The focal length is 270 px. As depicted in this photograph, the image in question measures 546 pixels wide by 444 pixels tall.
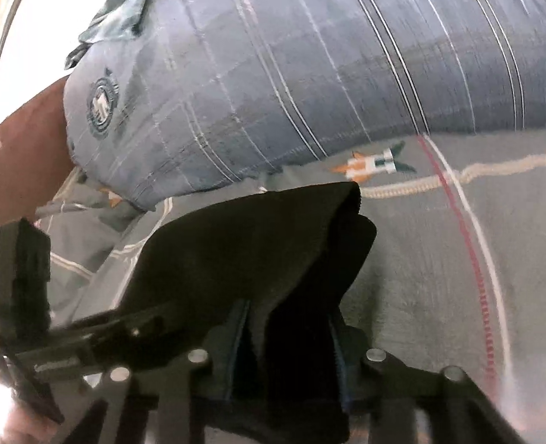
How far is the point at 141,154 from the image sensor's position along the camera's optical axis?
1.560ft

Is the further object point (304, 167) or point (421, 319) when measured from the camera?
point (304, 167)

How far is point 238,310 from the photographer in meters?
0.107

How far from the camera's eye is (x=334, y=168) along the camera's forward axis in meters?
0.319

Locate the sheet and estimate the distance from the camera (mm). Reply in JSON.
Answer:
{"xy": [428, 285], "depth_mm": 143}

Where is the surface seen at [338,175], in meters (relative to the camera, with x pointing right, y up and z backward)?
(0.075, 0.054, -0.297)

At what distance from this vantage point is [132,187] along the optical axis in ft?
1.732

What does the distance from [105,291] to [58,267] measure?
178 millimetres

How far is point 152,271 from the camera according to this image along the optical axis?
0.591ft

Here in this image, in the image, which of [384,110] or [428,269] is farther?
[384,110]

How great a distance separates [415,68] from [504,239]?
0.772 ft

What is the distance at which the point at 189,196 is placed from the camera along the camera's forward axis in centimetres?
47.9

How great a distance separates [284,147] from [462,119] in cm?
25.8

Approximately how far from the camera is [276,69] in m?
0.321

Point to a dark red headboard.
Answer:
[19,147]

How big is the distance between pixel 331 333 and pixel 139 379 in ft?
0.229

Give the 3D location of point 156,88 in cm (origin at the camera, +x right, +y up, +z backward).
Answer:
(-21.0, 24.0, -40.2)

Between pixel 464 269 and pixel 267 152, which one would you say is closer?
pixel 464 269

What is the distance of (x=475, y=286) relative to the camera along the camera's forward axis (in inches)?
4.86
